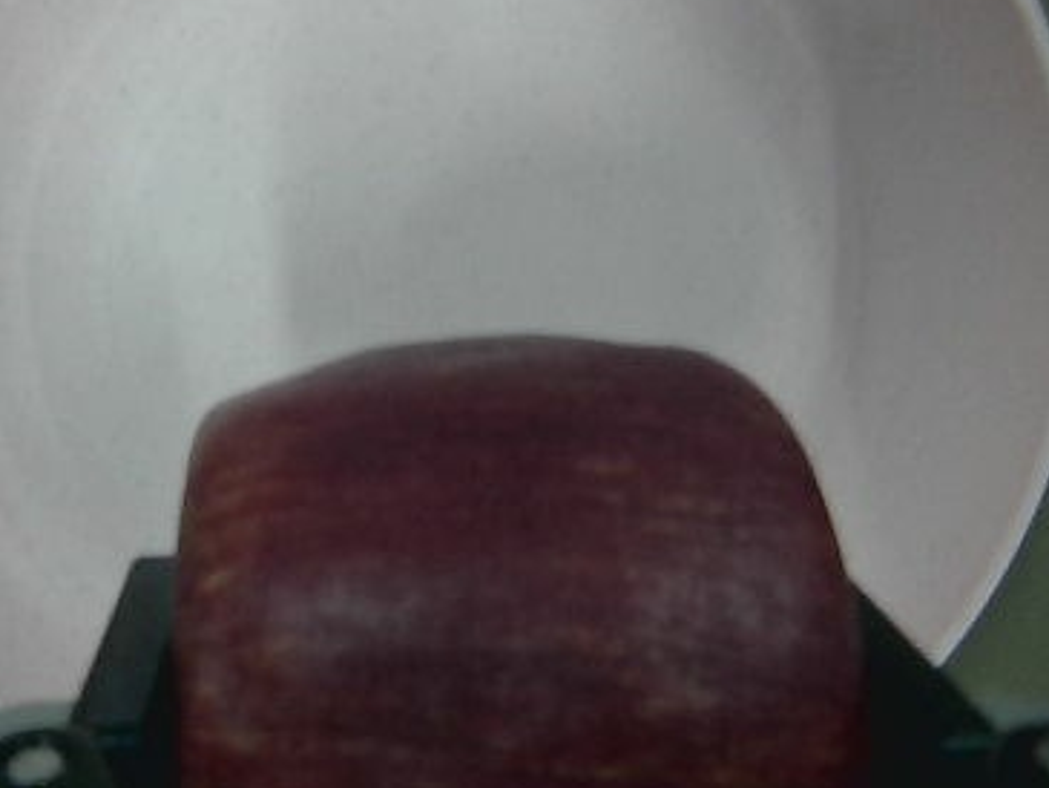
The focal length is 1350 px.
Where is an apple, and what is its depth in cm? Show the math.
Position in the image: (524, 660)
Edge pixels: (176, 664), (860, 664)
Span in the image = 860 - 176 = 684 px
Real span ~ 6.3 cm
Distance = focal length * real span / span in the image = 1350 * 6.3 / 684 = 12.4 cm
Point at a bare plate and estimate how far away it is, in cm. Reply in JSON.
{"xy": [452, 41], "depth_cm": 21.8}
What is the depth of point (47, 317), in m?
0.224
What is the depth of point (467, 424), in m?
0.132
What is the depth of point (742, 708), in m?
0.117
